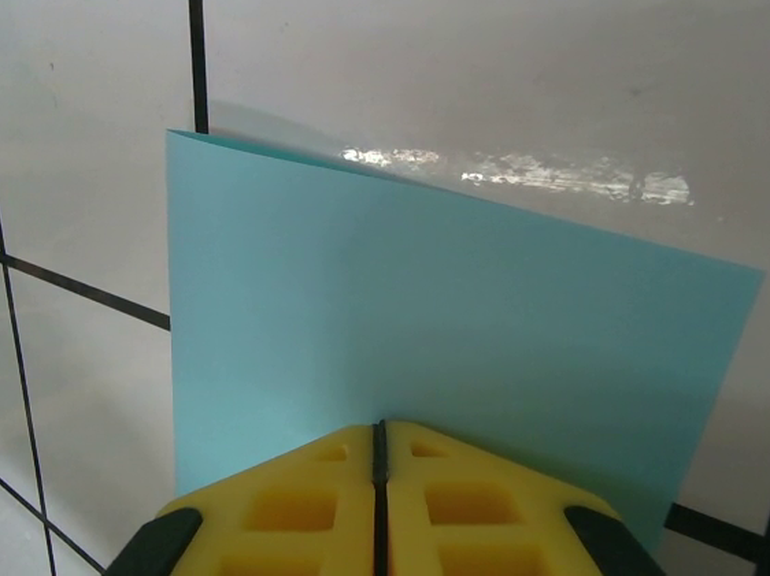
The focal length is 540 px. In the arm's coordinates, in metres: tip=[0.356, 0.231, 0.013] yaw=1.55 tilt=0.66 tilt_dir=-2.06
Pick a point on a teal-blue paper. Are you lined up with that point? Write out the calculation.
Teal-blue paper: at (340, 296)
Spot straight below the gripper: (389, 446)
Gap right in the picture: about -0.009 m
Gap up in the picture: about 0.027 m
Picture right, in the arm's axes = (cos(yaw), sin(yaw)) = (cos(1.55), sin(1.55)) = (0.021, 1.000)
Picture up, in the arm's axes = (-sin(yaw), cos(yaw)) = (-1.000, 0.021)
Move = gap right * picture right + gap up * picture up = -0.009 * (0.021, 1.000) + 0.027 * (-1.000, 0.021) = (-0.027, -0.008) m
Target = tip + move = (0.356, 0.231) + (-0.027, -0.008) = (0.329, 0.223) m
Distance to move = sqrt((-0.027)^2 + (-0.008)^2) = 0.028 m
Lined up (within 0.02 m)? 0.028 >= 0.02, so no
